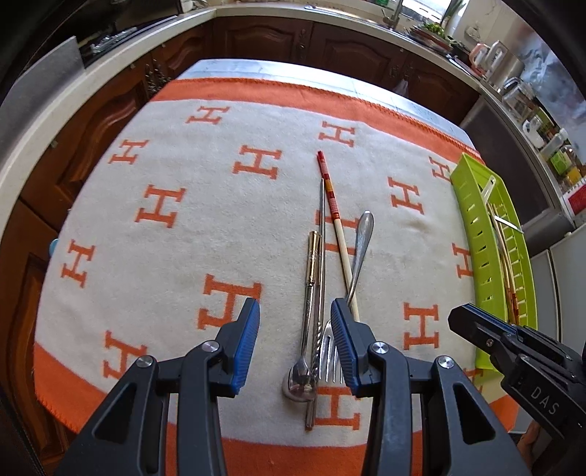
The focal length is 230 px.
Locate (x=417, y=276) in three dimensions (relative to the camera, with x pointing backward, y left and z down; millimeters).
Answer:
(-197, -124, 27)

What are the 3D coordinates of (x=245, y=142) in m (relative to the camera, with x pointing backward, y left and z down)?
(-0.232, 0.053, -0.121)

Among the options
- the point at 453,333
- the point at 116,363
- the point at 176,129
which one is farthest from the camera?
the point at 176,129

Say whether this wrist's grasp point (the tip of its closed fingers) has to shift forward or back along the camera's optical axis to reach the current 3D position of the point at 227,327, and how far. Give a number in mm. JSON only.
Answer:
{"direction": "back", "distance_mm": 31}

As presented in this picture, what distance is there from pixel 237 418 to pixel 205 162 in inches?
9.39

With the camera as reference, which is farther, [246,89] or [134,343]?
[246,89]

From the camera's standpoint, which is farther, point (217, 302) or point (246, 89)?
point (246, 89)

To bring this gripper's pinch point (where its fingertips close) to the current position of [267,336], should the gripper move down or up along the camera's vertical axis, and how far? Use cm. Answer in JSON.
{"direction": "down", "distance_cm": 3.1}

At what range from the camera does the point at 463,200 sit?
0.242 metres

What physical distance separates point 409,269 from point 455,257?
81 mm

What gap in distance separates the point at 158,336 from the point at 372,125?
0.366 m

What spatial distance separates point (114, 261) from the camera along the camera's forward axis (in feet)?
0.522

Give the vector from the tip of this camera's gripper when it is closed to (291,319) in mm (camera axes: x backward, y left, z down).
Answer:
(-36, 0, 19)

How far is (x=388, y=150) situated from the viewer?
26.6 cm

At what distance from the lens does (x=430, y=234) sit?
0.221 m

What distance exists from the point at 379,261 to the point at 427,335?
0.088m

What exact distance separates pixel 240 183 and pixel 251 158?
1.42 inches

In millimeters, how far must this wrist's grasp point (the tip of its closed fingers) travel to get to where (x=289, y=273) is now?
52

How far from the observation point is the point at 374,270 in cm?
19.3

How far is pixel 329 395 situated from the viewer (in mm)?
146

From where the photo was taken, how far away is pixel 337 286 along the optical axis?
182 mm

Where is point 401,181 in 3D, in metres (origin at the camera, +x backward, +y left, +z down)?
(-0.245, -0.135, -0.082)

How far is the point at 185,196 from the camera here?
0.194m

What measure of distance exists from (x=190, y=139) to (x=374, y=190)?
0.220 m

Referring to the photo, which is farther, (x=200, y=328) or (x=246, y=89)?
(x=246, y=89)

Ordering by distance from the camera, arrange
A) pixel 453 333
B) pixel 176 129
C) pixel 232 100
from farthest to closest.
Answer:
pixel 232 100, pixel 176 129, pixel 453 333

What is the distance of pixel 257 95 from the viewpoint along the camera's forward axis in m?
0.277
